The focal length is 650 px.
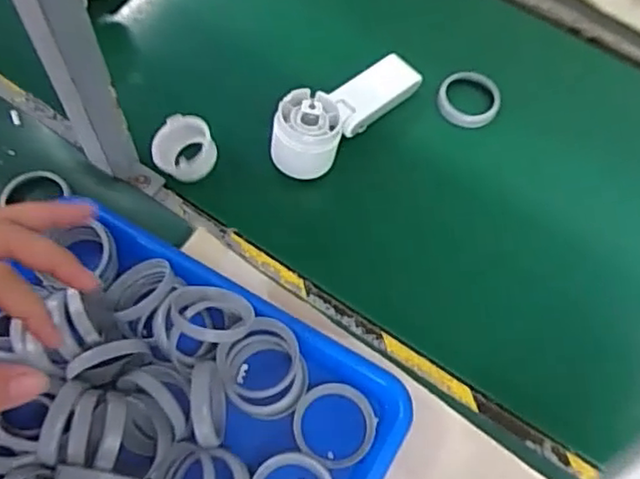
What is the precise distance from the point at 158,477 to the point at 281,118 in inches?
12.02

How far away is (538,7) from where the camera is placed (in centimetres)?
72.4

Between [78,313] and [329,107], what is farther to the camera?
[329,107]

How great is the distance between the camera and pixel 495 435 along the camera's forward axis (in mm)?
497

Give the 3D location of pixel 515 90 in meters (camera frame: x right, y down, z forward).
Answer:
(0.218, -0.166, 0.729)

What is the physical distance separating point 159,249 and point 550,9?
1.650 ft

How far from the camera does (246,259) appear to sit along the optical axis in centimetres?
55.9

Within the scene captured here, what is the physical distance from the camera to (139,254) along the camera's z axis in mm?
538

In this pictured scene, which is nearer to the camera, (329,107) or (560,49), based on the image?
(329,107)

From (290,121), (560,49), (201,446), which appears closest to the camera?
(201,446)

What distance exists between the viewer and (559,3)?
0.72 m

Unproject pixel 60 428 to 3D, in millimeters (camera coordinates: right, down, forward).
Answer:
(-179, 131, 452)

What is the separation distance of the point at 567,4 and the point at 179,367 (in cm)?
55.9

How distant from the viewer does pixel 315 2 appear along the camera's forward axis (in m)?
0.88

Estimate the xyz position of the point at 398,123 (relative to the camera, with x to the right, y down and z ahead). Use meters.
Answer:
(0.081, -0.120, 0.678)

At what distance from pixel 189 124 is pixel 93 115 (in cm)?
11.7

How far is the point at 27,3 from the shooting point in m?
0.40

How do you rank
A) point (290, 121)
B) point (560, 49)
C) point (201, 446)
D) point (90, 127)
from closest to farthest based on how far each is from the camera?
point (201, 446) < point (90, 127) < point (290, 121) < point (560, 49)

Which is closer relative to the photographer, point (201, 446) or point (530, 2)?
point (201, 446)

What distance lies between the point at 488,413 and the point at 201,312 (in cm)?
23.5

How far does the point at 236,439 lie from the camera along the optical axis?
1.578 ft

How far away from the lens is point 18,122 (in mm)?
615

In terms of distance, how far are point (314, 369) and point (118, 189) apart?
0.787 feet
